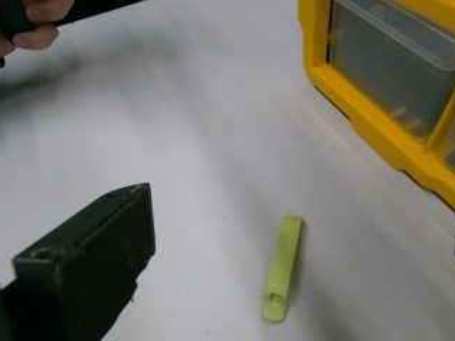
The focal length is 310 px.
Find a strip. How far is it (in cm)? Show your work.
Location: (283, 268)
Edges: (271, 321), (292, 215)
Size in pixels = sqrt((292 - 271)**2 + (321 - 215)**2) = 108 px
Actual size ~ 6.7 cm
Depth = focal length * actual size / size in pixels = 310 * 6.7 / 108 = 19.2 cm
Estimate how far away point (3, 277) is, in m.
0.211
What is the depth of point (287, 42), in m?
0.340
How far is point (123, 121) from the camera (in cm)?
28.8
